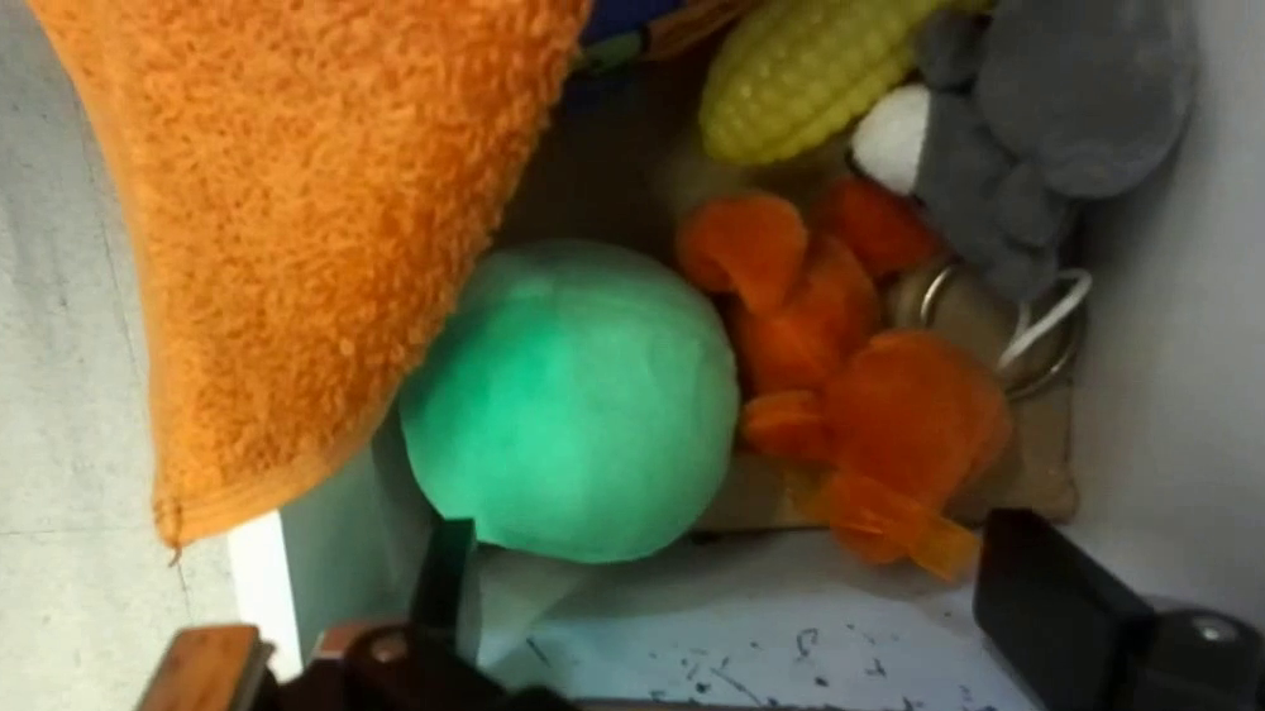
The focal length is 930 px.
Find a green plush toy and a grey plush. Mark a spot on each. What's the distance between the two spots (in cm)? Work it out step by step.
Green plush toy: pixel (569, 400), depth ~ 16.5 cm
Grey plush: pixel (1087, 101), depth ~ 15.0 cm
Difference across the image ~ 9.6 cm
Depth difference = 16.5 - 15.0 = 1.5 cm
Distance = sqrt(difference across the image**2 + depth difference**2) = sqrt(9.6**2 + 1.5**2) = 9.7 cm
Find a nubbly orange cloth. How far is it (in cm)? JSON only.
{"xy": [297, 228], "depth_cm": 13.3}
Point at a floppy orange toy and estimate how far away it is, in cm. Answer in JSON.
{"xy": [911, 392], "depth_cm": 17.1}
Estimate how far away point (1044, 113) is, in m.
0.156
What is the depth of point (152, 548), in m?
0.849
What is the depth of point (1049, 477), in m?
0.199
